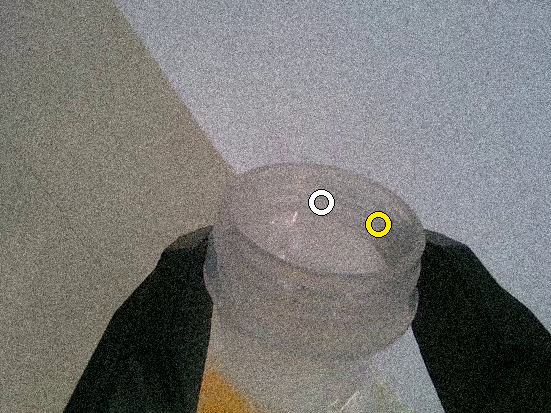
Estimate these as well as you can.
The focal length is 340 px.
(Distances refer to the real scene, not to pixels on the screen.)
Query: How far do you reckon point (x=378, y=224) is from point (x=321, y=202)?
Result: Close to 1.7 cm.
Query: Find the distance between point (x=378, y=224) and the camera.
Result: About 9.0 cm from the camera.
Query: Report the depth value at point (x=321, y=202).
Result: I'd estimate 9.6 cm.
